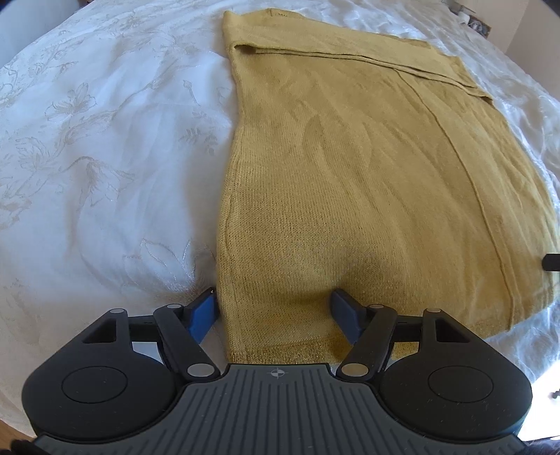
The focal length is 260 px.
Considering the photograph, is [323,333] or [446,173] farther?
[446,173]

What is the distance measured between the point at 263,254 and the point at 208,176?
64 mm

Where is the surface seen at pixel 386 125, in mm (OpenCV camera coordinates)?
(102, -101, 213)

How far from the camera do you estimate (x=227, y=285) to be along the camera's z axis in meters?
0.126

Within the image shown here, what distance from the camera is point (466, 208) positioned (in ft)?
0.590

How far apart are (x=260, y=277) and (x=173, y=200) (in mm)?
70

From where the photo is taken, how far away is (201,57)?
0.240 m

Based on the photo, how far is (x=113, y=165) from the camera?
156mm

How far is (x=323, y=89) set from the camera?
22.7 cm

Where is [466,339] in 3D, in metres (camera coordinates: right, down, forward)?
(0.064, 0.036, 0.065)

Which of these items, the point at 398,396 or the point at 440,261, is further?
the point at 440,261

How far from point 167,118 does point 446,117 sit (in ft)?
0.953

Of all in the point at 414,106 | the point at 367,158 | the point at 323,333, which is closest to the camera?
the point at 323,333

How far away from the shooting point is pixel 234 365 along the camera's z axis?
62 mm

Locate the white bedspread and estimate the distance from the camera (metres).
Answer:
(105,157), 0.159 metres

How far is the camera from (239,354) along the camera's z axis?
118 millimetres

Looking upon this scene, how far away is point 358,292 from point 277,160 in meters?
0.099

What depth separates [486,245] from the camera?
0.540ft

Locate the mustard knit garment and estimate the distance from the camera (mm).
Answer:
(350,192), 164 mm
